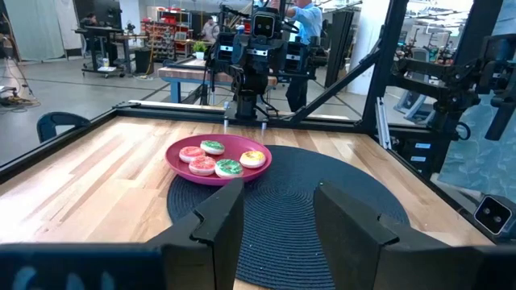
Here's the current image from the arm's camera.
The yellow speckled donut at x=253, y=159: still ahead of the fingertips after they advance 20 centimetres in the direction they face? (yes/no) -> Yes.
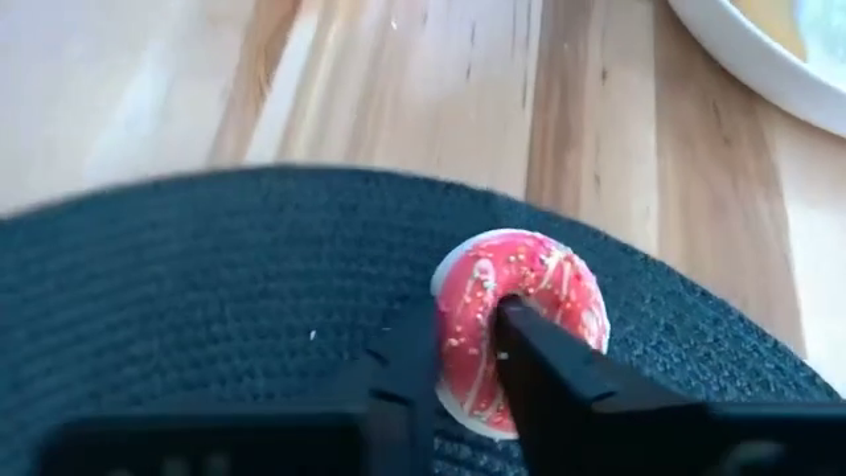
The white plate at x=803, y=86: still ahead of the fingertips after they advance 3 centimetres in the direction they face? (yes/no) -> Yes.
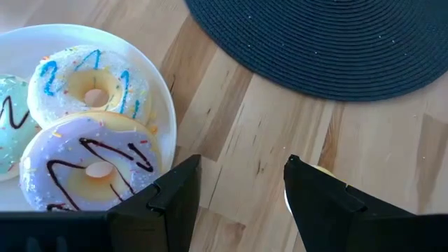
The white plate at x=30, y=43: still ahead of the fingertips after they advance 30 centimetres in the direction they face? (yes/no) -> No.
